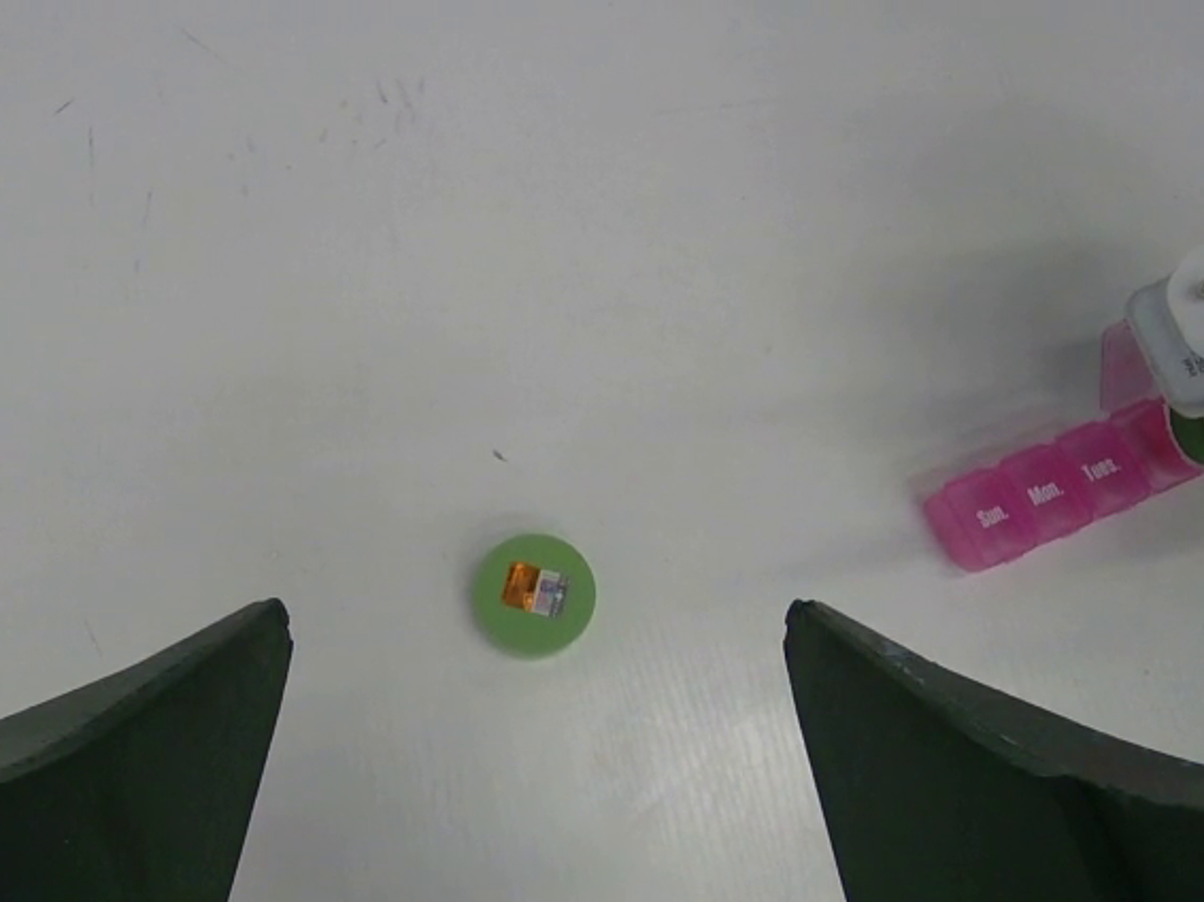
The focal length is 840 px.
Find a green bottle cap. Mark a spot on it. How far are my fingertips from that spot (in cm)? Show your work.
Where the fingertips would meet: pixel (535, 620), depth ~ 14.9 cm
Green bottle cap: pixel (532, 596), depth ~ 33.2 cm
Ahead = object depth - fingertip depth = 33.2 - 14.9 = 18.3 cm
Right of the fingertips ~ -0.3 cm
Down from the fingertips ~ 1.2 cm
Distance = sqrt(ahead**2 + right**2 + down**2) = sqrt(18.3**2 + (-0.3)**2 + 1.2**2) = 18.3 cm
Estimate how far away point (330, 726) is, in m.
0.330
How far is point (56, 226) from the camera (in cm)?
39.1
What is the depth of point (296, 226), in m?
0.393
